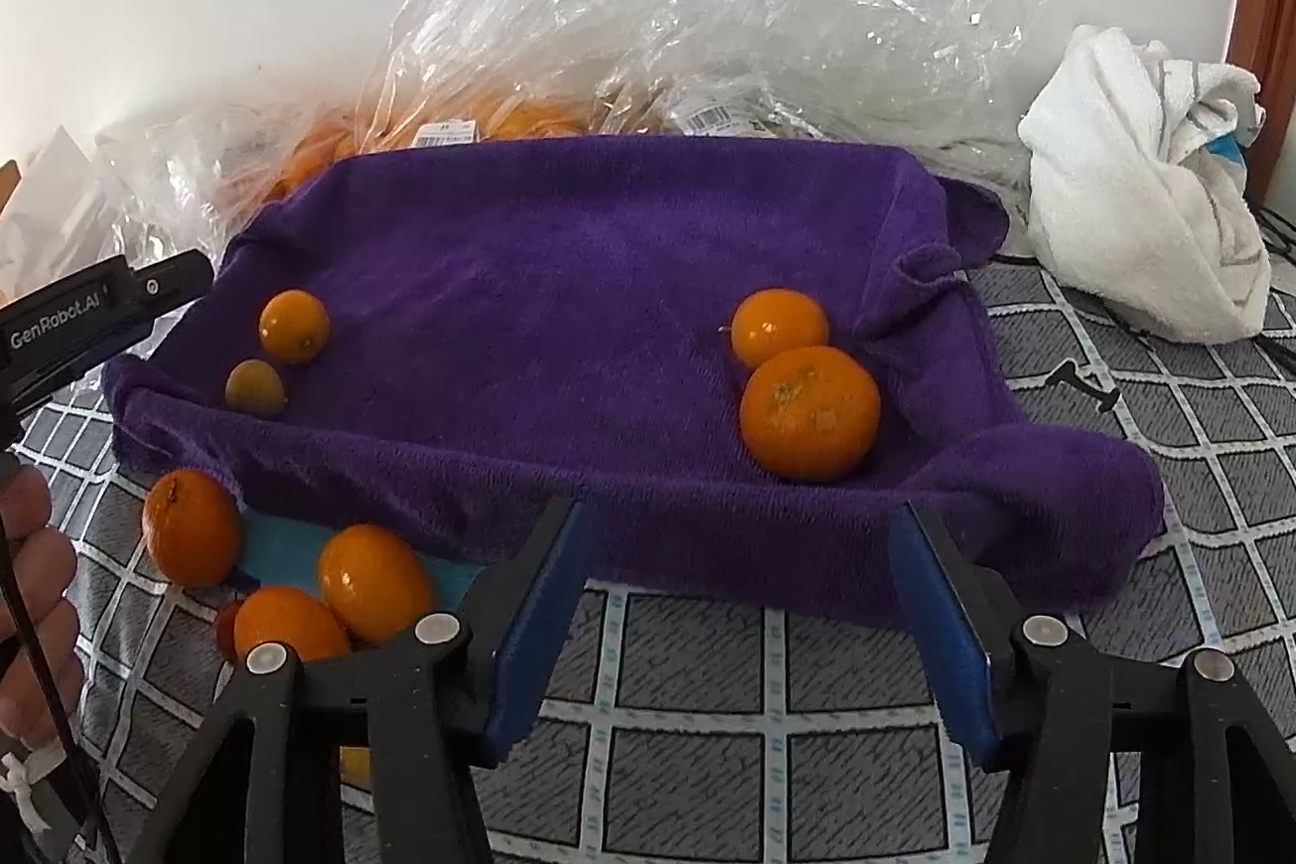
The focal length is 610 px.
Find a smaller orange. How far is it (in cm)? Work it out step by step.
Position in the image: (776, 320)
Edge pixels: (731, 338), (820, 308)
Size in the image = √((820 − 731)² + (338 − 308)²) = 94 px
Real size ≈ 3.1 cm
Depth = focal length × real size / size in the image = 610 × 3.1 / 94 = 20.1 cm
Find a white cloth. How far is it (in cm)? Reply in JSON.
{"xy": [1139, 216], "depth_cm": 21.0}
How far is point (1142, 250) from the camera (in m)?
0.209
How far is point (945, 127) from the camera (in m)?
0.351
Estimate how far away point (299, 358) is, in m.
0.212
